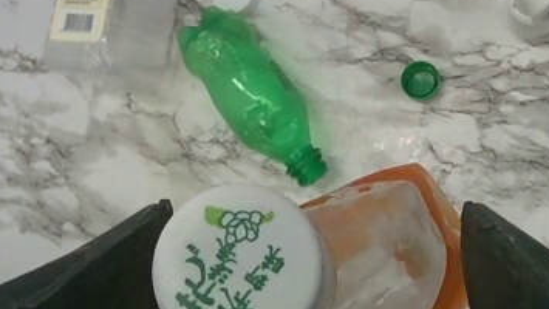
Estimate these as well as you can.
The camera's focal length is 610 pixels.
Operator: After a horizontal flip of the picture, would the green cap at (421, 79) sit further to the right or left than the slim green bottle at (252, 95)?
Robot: left
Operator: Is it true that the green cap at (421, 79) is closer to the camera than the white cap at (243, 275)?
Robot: no
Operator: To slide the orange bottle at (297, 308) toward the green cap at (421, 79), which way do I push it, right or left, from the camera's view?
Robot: right
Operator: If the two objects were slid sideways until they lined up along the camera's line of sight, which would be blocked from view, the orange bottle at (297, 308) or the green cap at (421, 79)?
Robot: the green cap
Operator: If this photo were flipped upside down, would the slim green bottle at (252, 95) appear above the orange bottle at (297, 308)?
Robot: no
